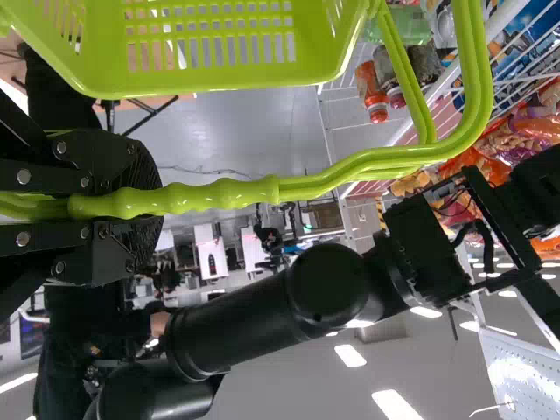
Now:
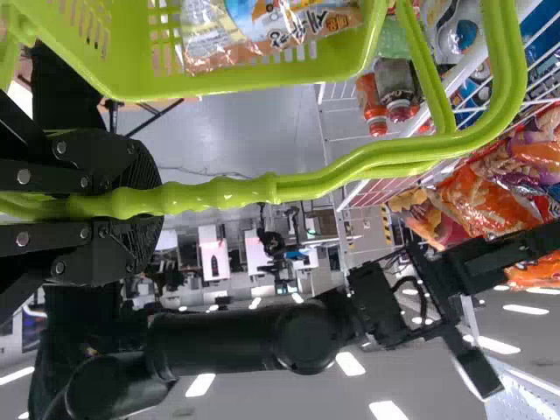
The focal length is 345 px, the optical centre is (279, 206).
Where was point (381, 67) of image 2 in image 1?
[380, 55]
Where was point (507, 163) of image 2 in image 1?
[511, 138]
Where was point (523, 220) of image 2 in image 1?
hidden
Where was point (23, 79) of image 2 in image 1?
[16, 81]
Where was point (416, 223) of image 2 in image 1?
hidden
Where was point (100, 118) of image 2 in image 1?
[95, 118]
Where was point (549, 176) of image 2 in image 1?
hidden
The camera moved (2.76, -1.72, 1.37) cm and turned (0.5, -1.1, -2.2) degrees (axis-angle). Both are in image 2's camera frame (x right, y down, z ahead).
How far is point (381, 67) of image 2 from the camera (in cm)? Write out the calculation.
In image 1: (380, 55)
Lens distortion: small
With the camera's turn undone = (380, 55) rotated by (-0.5, 1.1, 2.2) degrees = (393, 62)
Shift in x = 393 − 381 = 12 px
Pixels from centre = 393 − 279 = 114 px
Depth = (focal length × move right − pixels from centre × move ahead) ÷ shift = (345 × 2.76 − 114 × 1.37) ÷ 12 = (952.2 − 156.18) ÷ 12 = 796.02 ÷ 12 = 66.3 cm
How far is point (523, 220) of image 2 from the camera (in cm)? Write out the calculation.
In image 1: hidden, so can't triangulate
Estimated depth ≈ 48.2 cm
